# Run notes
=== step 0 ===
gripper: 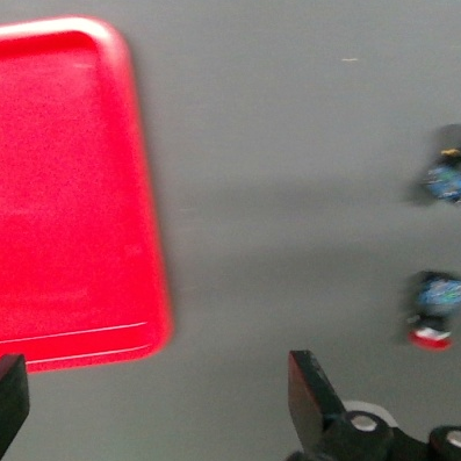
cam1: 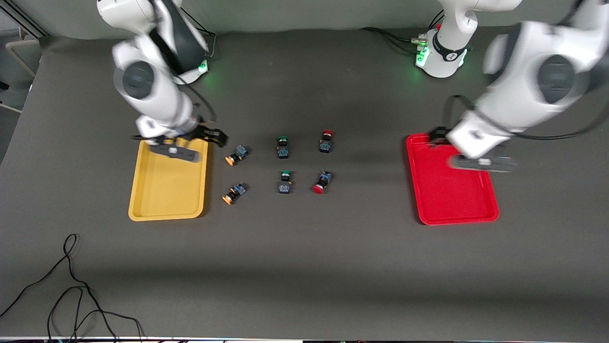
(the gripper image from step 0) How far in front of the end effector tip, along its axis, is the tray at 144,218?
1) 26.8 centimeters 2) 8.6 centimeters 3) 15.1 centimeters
1
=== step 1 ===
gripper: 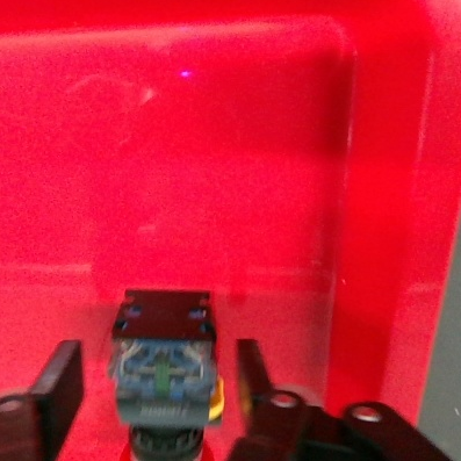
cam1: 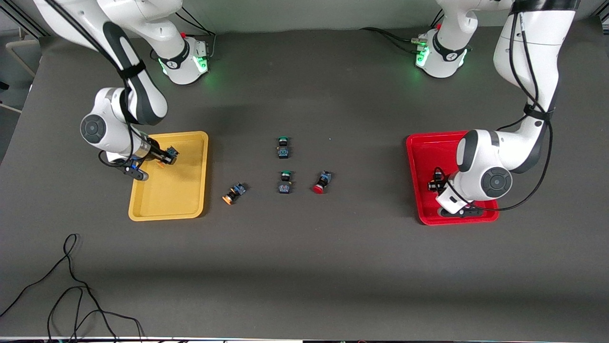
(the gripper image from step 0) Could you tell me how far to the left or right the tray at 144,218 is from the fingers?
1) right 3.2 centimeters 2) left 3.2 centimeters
2
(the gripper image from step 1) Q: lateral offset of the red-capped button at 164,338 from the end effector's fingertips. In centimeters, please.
right 0.3 centimeters
